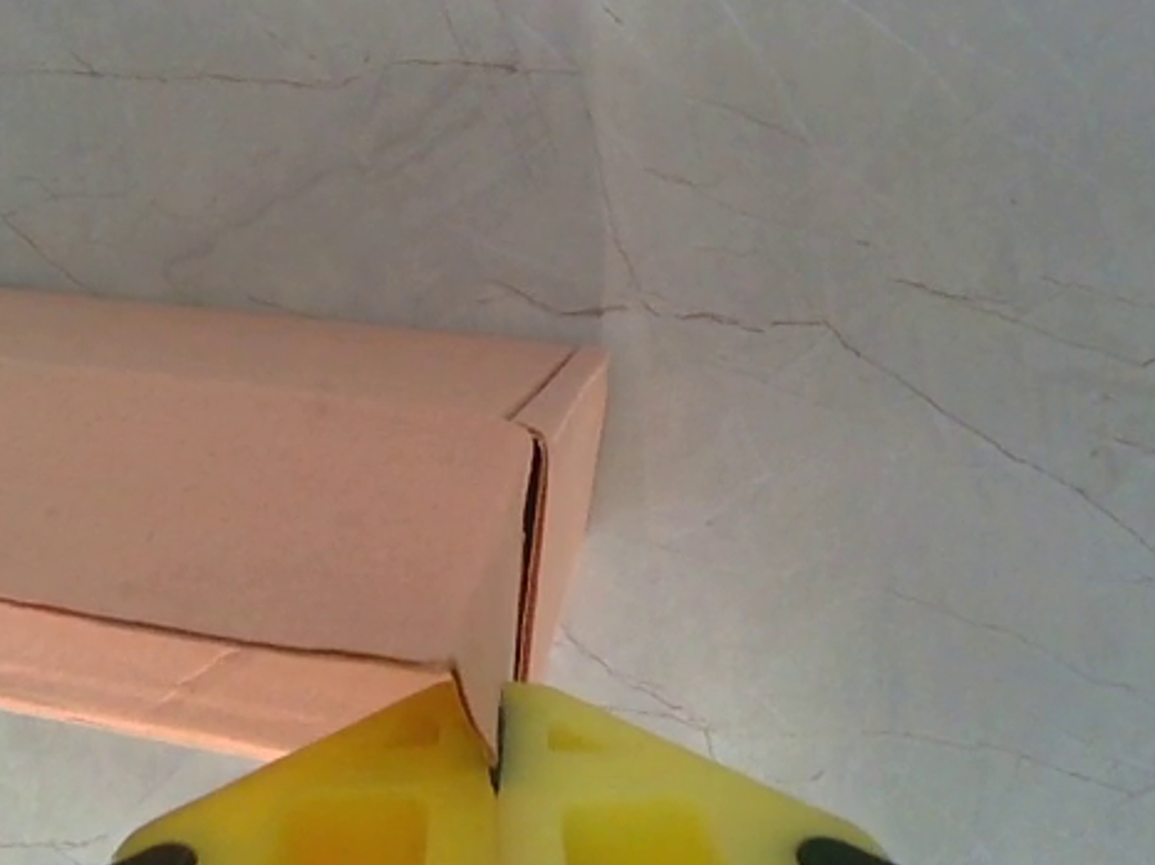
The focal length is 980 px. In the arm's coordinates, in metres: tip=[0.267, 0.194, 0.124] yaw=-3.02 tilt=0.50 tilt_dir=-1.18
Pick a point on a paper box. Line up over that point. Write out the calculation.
Paper box: pixel (117, 482)
Spot straight below the gripper: (565, 557)
Error right in the picture ≈ -0.052 m
Error up in the picture ≈ 0.022 m
Picture right, in the arm's axes = (cos(yaw), sin(yaw)) = (cos(-3.02), sin(-3.02)) = (-0.993, -0.121)
Picture up, in the arm's axes = (-sin(yaw), cos(yaw)) = (0.121, -0.993)
Move = error right · picture right + error up · picture up = -0.052 · (-0.993, -0.121) + 0.022 · (0.121, -0.993) = (0.054, -0.016) m
Target = tip + move = (0.267, 0.194) + (0.054, -0.016) = (0.321, 0.178) m
Distance to move = √(0.054² + (-0.016)²) = 0.056 m
Lined up to begin with (within 0.02 m)? 0.056 ≥ 0.02, so no
